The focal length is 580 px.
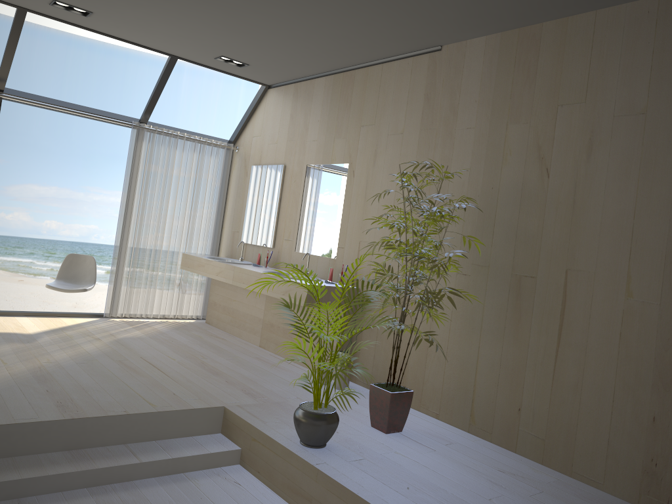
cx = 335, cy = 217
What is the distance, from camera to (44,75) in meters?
14.9

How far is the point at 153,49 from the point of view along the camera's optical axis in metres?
5.65

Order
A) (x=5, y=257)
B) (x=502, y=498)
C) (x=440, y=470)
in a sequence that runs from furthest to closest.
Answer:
(x=5, y=257), (x=440, y=470), (x=502, y=498)

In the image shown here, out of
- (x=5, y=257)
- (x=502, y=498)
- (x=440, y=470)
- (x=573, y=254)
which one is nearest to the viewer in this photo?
(x=502, y=498)

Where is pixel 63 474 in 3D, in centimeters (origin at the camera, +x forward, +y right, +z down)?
(288, -135, 128)

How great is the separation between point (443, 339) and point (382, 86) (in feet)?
7.23

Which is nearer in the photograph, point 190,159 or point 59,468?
point 59,468

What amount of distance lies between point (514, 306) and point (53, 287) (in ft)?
13.2

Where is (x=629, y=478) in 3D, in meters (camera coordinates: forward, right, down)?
(3.05, 1.54, 1.37)

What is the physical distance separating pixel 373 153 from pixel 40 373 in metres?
3.00

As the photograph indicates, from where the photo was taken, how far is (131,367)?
4345 mm

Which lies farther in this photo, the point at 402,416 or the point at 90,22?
the point at 90,22

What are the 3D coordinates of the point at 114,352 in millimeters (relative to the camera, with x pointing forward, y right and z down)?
(4751, -1811, 1104)

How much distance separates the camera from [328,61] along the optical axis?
5300mm

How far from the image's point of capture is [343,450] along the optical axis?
3.23 meters

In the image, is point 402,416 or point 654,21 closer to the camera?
point 654,21

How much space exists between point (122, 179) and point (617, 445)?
14.8m

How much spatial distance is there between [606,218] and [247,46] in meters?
3.36

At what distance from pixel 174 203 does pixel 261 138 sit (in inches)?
47.3

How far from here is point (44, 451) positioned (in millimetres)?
3074

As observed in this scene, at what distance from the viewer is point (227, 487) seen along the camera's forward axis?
10.4ft

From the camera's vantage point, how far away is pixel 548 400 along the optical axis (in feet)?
11.4

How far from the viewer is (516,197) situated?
3815mm
